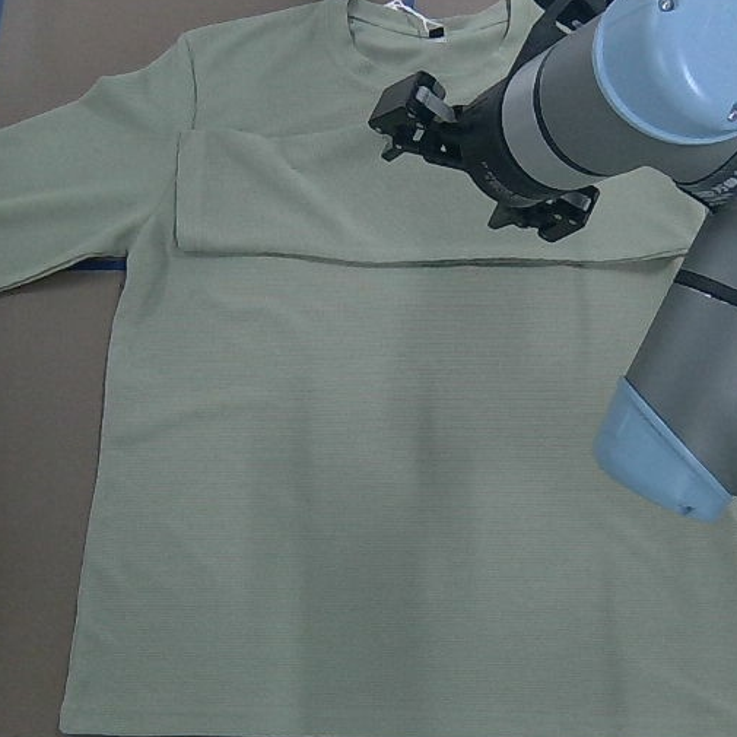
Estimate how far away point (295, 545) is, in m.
0.81
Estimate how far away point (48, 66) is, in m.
0.97
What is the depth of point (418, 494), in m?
0.82
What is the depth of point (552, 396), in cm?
85.6
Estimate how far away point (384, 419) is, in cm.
83.6
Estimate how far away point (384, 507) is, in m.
0.81
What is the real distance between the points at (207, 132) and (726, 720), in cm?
66.5
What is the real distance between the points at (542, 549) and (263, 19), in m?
0.57
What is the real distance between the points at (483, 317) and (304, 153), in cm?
22.9
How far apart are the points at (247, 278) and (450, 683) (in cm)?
38.2
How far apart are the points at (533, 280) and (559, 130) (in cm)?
38.6
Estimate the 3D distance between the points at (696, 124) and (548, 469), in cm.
43.2
